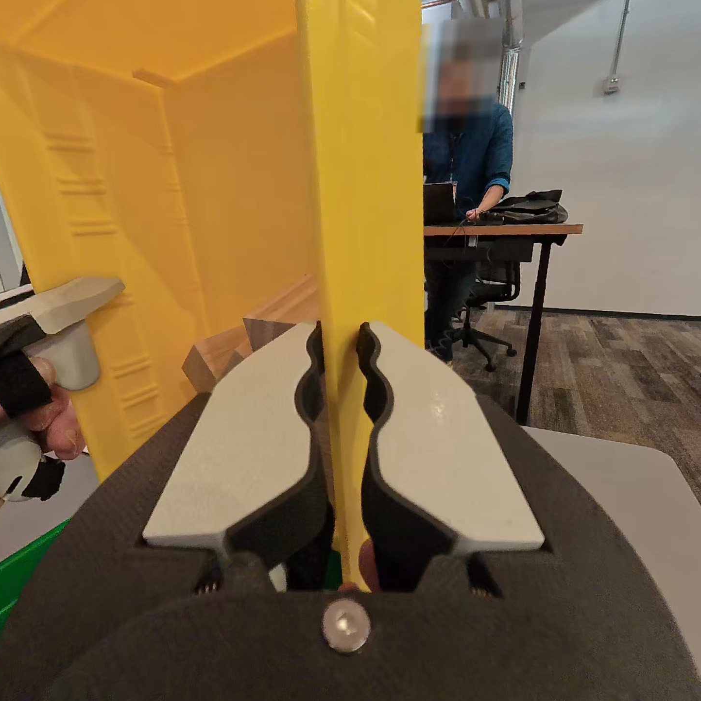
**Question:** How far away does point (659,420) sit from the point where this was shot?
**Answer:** 199.3 cm

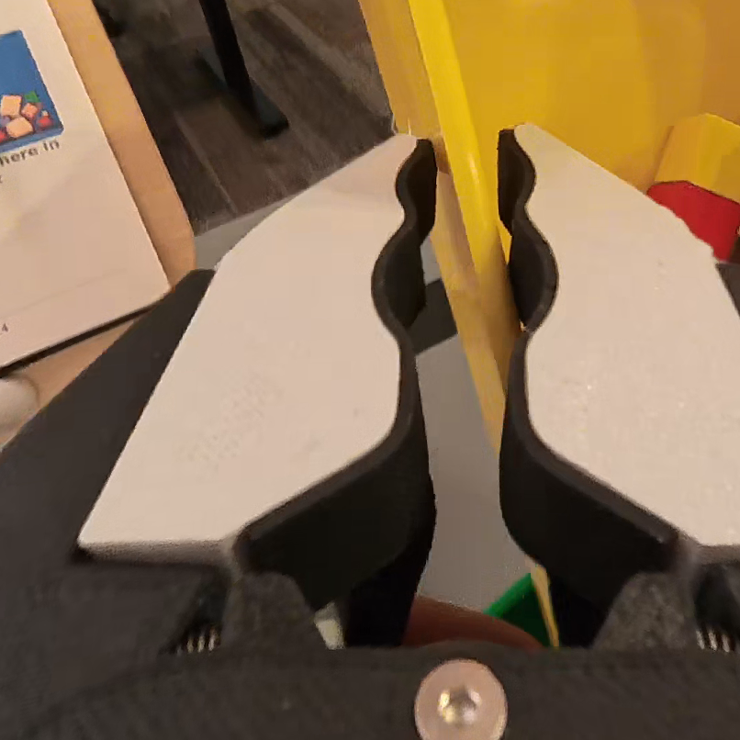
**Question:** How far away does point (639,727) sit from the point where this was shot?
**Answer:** 5.3 cm

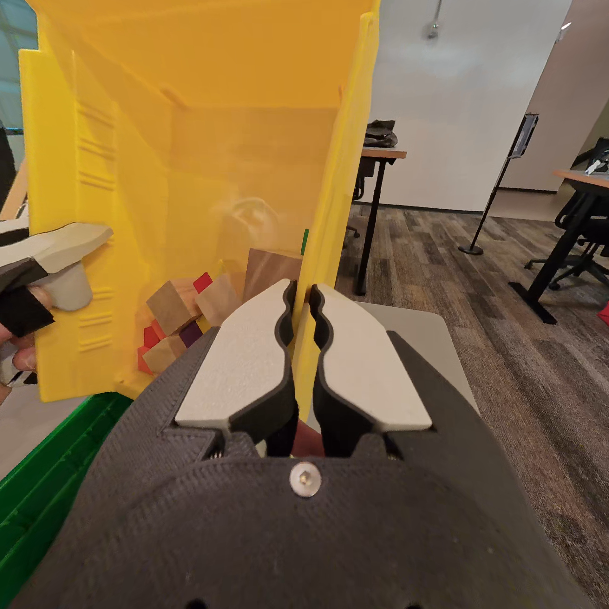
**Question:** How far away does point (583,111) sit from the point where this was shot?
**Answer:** 490.8 cm

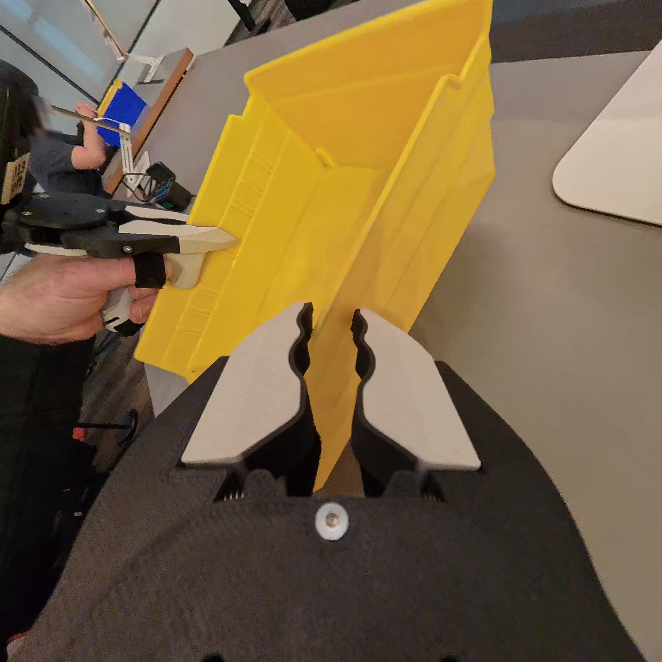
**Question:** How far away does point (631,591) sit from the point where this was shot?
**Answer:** 12.4 cm

